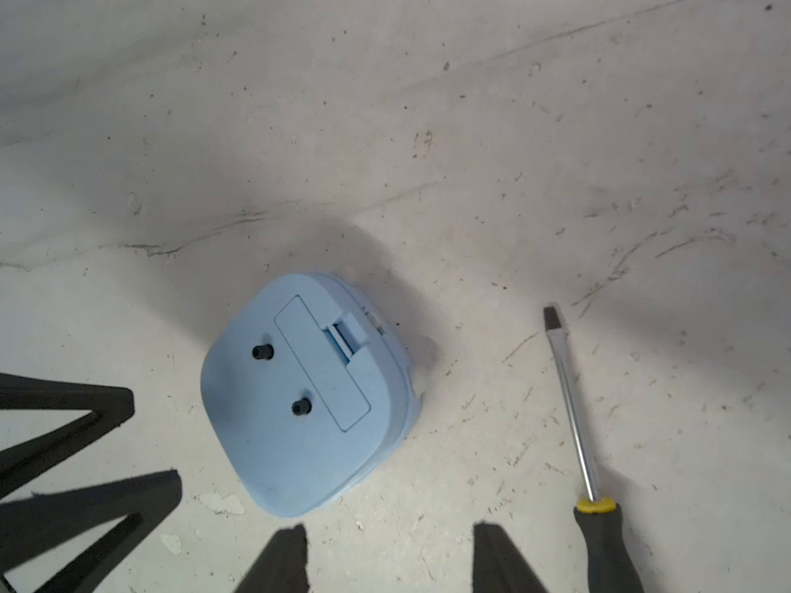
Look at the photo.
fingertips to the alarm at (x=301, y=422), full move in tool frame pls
3.7 centimeters left; 3.9 centimeters down; 8.4 centimeters forward
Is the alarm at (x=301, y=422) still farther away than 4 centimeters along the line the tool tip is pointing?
yes
